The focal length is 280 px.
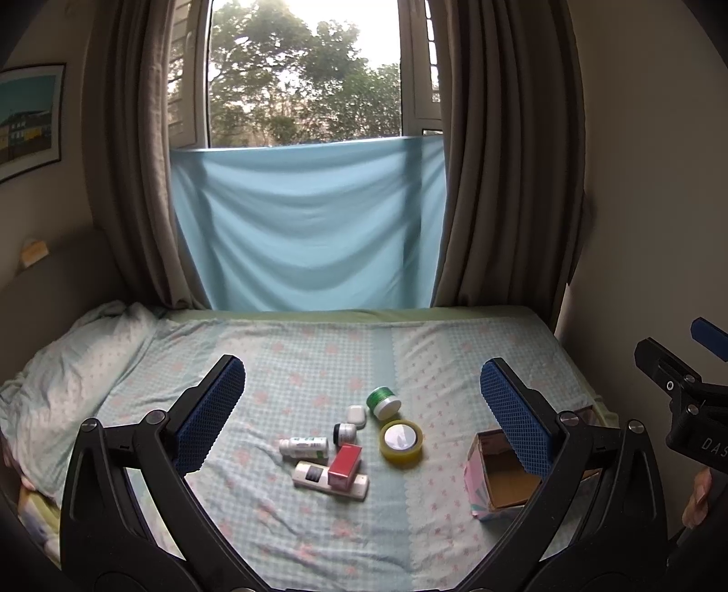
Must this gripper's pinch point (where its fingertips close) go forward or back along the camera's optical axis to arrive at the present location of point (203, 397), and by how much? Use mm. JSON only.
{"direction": "back", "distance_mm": 49}

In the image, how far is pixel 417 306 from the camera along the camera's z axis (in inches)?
50.56

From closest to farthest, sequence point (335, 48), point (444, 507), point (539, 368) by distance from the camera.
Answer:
point (444, 507) < point (539, 368) < point (335, 48)

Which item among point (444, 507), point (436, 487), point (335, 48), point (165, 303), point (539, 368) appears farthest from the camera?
point (165, 303)

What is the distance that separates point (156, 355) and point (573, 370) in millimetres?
1426

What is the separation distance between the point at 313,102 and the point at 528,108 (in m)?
0.83

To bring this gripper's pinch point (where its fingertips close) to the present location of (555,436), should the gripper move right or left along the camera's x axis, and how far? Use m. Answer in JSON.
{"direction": "right", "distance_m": 0.061}

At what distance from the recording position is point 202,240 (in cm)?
115.0

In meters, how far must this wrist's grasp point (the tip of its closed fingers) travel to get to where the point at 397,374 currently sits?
0.67

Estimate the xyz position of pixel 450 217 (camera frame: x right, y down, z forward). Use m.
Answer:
(0.309, -0.229, 0.940)

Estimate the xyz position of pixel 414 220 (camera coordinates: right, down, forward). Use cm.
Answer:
(21.5, -25.9, 112.8)

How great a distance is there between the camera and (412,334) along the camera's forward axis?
0.91m

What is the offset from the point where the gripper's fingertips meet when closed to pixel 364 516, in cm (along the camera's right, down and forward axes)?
(0.4, 41.7, 27.0)

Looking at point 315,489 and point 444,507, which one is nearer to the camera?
point 444,507

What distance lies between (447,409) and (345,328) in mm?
460

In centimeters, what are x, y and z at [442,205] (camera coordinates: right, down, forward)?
(32.0, -31.1, 106.4)

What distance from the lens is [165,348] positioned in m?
0.84

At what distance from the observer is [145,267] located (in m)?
1.05

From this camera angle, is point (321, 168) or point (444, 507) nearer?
point (444, 507)

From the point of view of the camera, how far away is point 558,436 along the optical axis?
0.06 metres

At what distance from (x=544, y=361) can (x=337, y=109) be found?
1.20 m

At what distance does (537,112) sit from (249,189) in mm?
1130

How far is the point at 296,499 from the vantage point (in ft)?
1.43

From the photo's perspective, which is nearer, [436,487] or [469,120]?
[436,487]

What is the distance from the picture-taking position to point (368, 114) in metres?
0.99

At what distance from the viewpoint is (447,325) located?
0.94 meters

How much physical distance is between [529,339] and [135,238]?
1.69 meters
